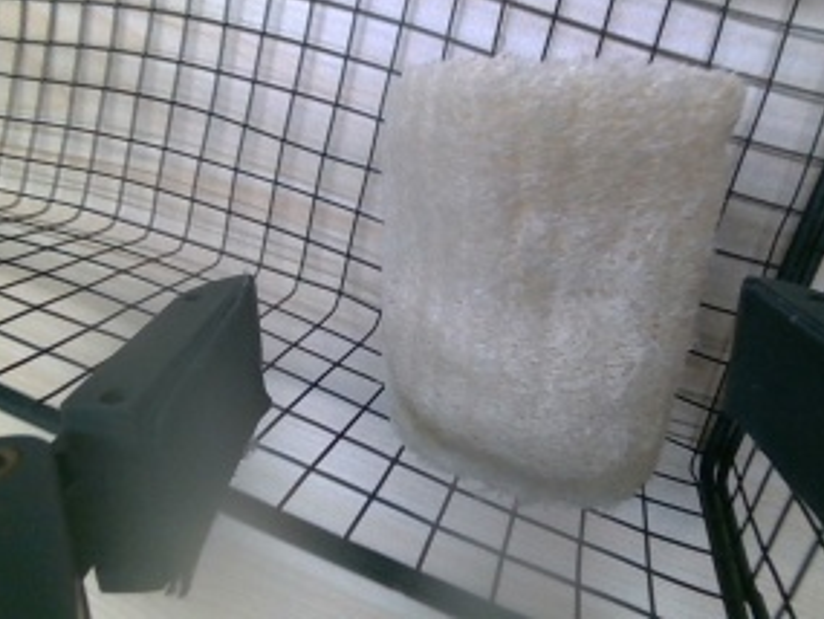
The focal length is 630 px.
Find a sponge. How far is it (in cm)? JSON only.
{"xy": [556, 163], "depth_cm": 9.5}
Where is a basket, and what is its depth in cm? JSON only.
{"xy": [105, 85], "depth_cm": 19.4}
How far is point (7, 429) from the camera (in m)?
0.234
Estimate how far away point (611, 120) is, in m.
0.092
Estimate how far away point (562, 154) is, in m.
0.094
